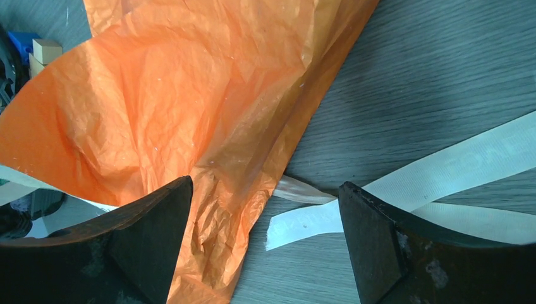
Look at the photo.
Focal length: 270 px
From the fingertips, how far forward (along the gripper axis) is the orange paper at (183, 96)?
It's 6cm.
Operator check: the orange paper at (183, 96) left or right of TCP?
My answer: left.
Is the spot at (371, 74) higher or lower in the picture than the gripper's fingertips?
In the picture, the spot at (371, 74) appears higher than the gripper's fingertips.
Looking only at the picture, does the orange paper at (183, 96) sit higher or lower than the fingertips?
In the picture, the orange paper at (183, 96) appears higher than the fingertips.
